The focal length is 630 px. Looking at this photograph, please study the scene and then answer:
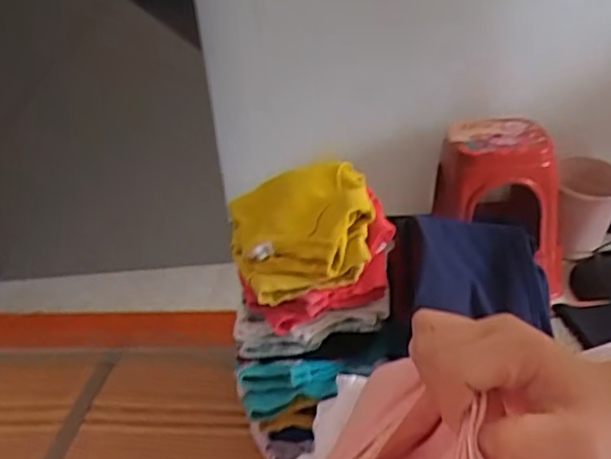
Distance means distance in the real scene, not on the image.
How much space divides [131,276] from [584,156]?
166.8 cm

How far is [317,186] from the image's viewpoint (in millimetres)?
840

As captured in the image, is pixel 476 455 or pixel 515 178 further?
pixel 515 178

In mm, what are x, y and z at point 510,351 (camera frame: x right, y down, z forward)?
(91, 54, 276)

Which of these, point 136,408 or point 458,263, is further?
point 136,408

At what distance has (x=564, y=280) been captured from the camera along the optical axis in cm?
190.7

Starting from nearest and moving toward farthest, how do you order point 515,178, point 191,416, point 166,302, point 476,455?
point 476,455, point 191,416, point 515,178, point 166,302

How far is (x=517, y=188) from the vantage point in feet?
5.87

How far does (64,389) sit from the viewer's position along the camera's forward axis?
3.170 feet

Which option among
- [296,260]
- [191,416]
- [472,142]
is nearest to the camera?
[296,260]

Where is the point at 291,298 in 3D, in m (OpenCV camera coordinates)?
(-0.017, 0.081, 0.737)

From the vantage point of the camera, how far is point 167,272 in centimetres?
242.5

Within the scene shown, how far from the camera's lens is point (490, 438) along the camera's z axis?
26.7 cm

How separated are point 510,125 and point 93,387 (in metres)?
1.46

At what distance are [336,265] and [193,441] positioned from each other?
35.0 centimetres

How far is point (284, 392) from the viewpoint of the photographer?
2.497ft

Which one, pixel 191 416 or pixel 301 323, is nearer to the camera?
pixel 301 323

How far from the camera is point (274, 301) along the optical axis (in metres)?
0.73

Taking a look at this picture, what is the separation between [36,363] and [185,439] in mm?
330

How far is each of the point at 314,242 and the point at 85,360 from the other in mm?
514

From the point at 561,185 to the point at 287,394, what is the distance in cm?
137.8

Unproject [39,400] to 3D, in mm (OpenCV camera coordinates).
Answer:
(-408, 261, 958)

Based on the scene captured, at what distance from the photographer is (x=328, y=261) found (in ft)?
2.37
